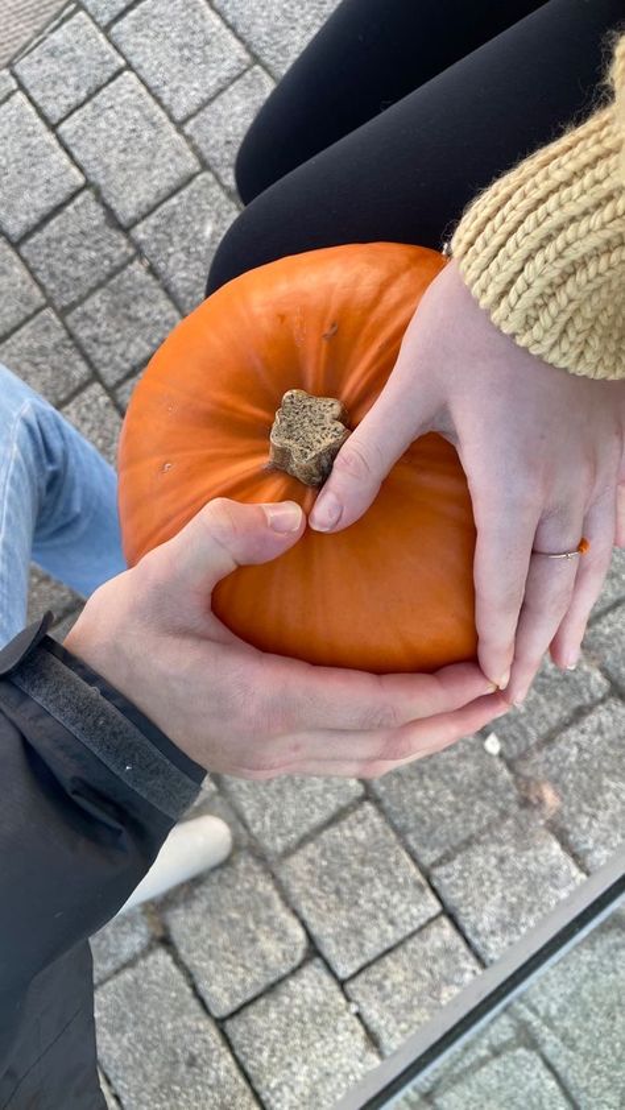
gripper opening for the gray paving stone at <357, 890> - 10.2 cm
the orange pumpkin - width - 18.6 cm
